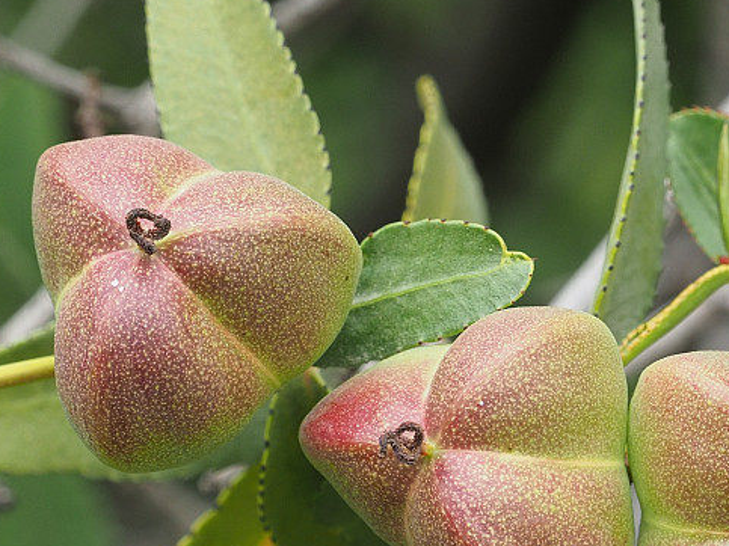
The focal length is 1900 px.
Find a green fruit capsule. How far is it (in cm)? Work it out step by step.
Pixel: (178, 294)
Edge pixels: (124, 134), (230, 436)
Apparent size = sqrt((230 - 124)^2 + (436 - 134)^2) = 320 px
Real size ≈ 2.0 cm
Distance from the camera = focal length * real size / apparent size = 1900 * 2.0 / 320 = 11.9 cm
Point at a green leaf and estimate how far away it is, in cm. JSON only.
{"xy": [639, 166], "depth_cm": 13.1}
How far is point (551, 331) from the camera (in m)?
0.12
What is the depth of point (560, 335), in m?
0.12
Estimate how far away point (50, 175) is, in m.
0.12
